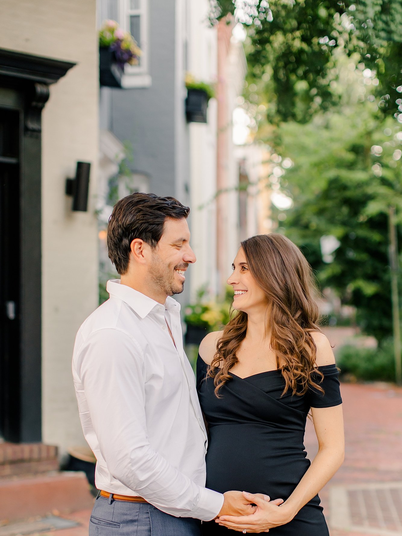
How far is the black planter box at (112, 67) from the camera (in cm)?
678.9
